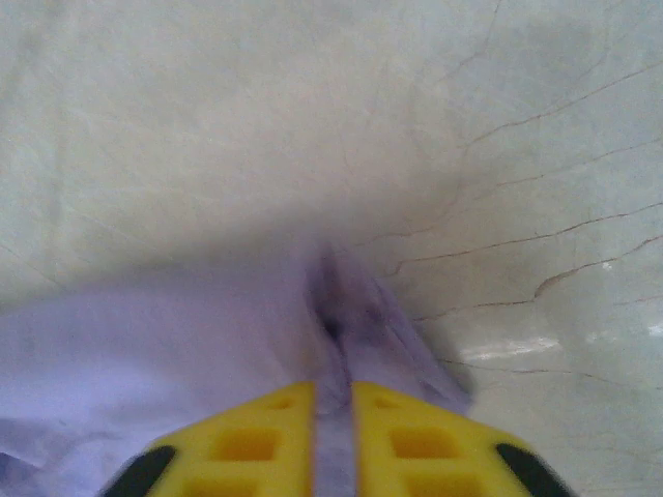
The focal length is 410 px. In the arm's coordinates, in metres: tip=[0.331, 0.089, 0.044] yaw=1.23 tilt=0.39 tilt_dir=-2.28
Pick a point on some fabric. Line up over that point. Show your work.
Fabric: pixel (114, 364)
Where the gripper would land: (368, 340)
Offset right in the image ≈ -0.099 m
Offset up in the image ≈ -0.028 m
Image right, in the arm's axes = (cos(yaw), sin(yaw)) = (cos(1.23), sin(1.23)) = (0.334, 0.942)
Image up, in the arm's axes = (-sin(yaw), cos(yaw)) = (-0.942, 0.334)
Move = offset right × image right + offset up × image up = -0.099 × (0.334, 0.942) + (-0.028) × (-0.942, 0.334) = (-0.007, -0.103) m
Target = tip + move = (0.331, 0.089) + (-0.007, -0.103) = (0.324, -0.014) m
Distance to move = √((-0.007)² + (-0.103)²) = 0.103 m
Lined up to begin with (within 0.02 m)? 0.103 ≥ 0.02, so no
